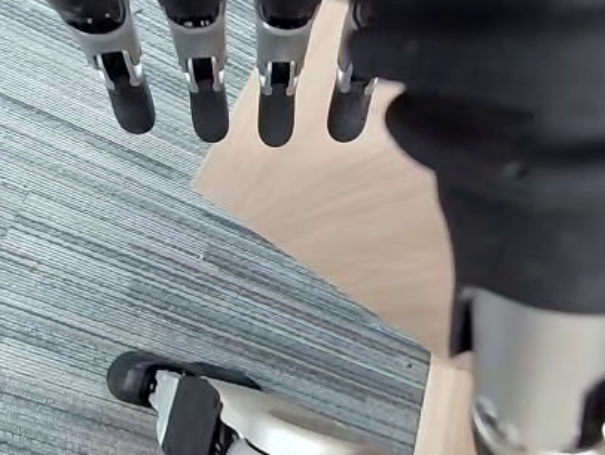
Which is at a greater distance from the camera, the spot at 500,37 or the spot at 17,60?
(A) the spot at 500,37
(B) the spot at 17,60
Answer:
(B)
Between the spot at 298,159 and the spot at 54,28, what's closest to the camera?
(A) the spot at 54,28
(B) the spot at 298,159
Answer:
(B)
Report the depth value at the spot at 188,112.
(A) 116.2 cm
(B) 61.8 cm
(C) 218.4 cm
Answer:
(B)
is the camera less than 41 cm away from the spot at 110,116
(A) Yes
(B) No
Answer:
(B)
